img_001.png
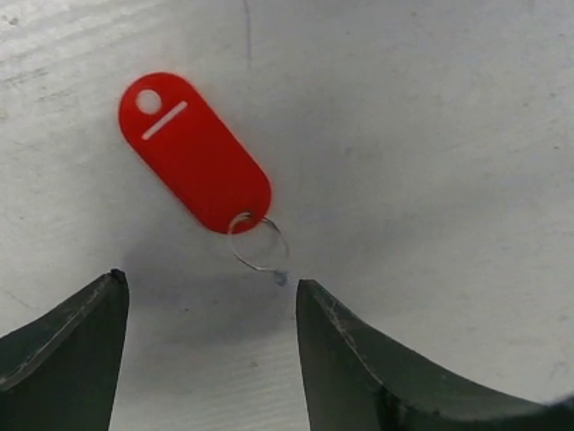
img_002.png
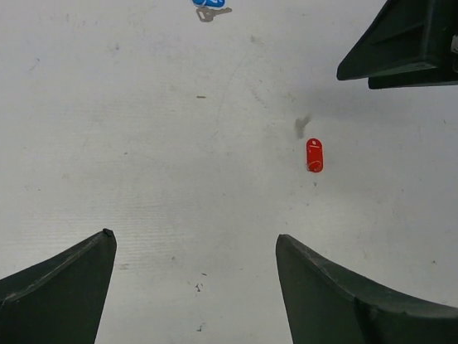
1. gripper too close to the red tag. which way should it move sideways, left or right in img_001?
right
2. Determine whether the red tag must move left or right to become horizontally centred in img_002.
left
